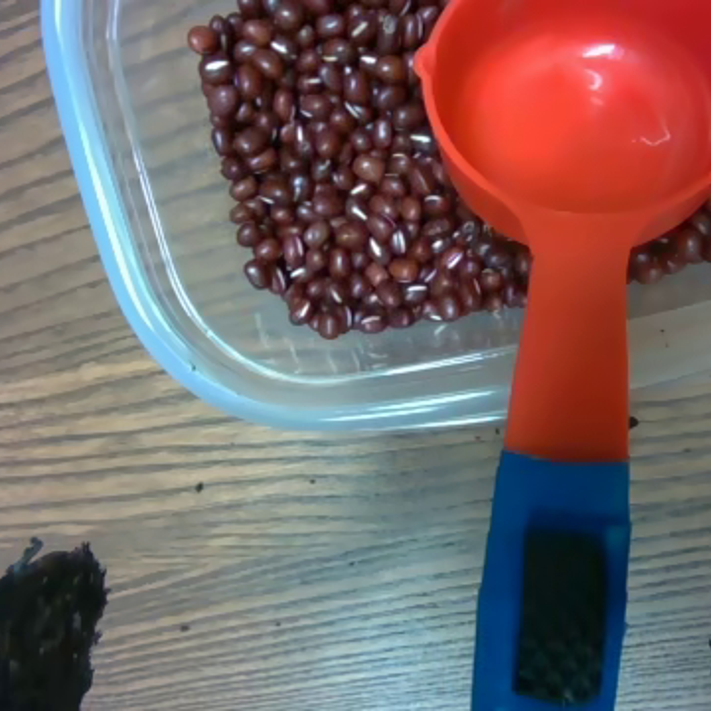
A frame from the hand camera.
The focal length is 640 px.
Tell me the gap between the fingertips and the orange-red scoop at column 595, row 99. Give it in cm. approximately 10.7 centimetres
